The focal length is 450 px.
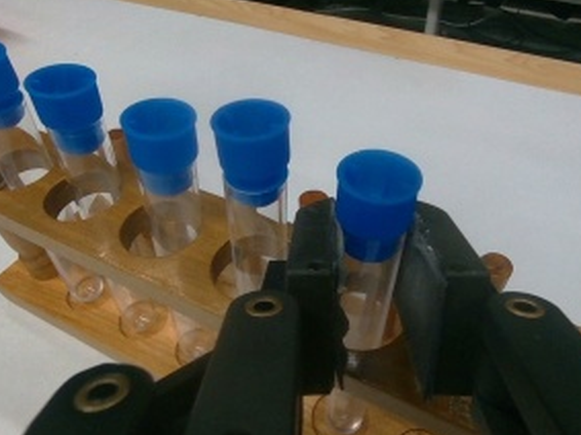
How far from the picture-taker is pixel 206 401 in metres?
0.053

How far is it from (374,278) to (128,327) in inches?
5.29

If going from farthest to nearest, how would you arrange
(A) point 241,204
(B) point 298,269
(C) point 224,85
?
1. (C) point 224,85
2. (A) point 241,204
3. (B) point 298,269

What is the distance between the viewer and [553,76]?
373 mm

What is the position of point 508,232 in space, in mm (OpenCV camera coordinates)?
(116, 8, 230)

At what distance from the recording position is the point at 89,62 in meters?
0.380

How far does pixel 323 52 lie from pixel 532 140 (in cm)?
18.5

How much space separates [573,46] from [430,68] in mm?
1711

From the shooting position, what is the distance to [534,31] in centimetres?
173.6

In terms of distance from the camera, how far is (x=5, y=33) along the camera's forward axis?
424 millimetres

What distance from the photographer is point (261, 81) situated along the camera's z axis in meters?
0.348

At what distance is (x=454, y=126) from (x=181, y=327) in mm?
225

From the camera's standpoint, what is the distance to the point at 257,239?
0.091 metres

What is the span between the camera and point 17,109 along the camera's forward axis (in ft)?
0.423

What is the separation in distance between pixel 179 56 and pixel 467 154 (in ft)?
0.816

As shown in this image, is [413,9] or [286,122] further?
[413,9]

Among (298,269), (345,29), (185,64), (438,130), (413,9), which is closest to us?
(298,269)

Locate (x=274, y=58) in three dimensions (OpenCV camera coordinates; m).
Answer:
(-0.013, -0.133, 0.373)

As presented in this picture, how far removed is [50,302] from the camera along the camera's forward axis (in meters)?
0.199

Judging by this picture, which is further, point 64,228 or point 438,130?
point 438,130

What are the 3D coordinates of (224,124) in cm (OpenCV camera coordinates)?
(-1.3, -1.9, 9.3)

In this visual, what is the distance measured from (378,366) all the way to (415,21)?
80.31 inches

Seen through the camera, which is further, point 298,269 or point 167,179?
point 167,179
